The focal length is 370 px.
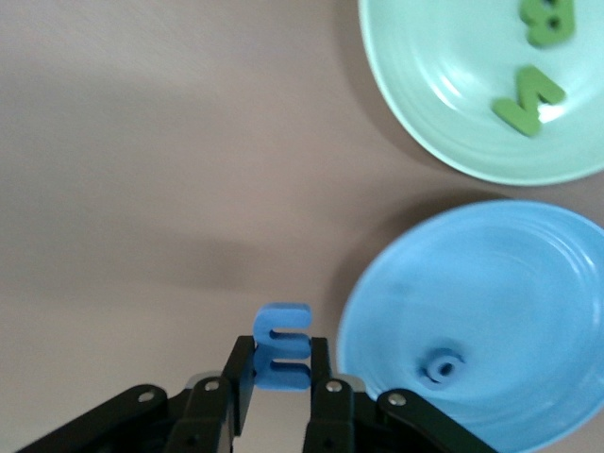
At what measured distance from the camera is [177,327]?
0.863 feet

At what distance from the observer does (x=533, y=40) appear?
0.662ft

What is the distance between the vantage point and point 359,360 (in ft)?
0.830

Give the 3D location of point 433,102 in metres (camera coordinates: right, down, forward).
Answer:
(0.074, -0.073, 0.209)

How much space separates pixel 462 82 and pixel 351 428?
0.197m

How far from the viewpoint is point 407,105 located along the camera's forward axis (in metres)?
0.200

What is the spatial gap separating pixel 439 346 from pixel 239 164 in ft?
0.622

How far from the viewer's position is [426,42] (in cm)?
20.3

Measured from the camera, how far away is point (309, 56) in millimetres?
211

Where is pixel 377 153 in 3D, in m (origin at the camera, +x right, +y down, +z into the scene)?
(0.045, -0.048, 0.228)

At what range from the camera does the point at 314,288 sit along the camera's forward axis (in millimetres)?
254

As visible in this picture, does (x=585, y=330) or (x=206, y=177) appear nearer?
(x=206, y=177)

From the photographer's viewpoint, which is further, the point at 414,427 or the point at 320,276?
the point at 320,276

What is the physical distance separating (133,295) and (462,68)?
25.7cm

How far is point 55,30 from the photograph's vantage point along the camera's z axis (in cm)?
20.7

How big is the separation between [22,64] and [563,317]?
384mm

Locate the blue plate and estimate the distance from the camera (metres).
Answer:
(510, 293), 0.252 metres

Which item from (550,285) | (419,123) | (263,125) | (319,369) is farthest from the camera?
(550,285)
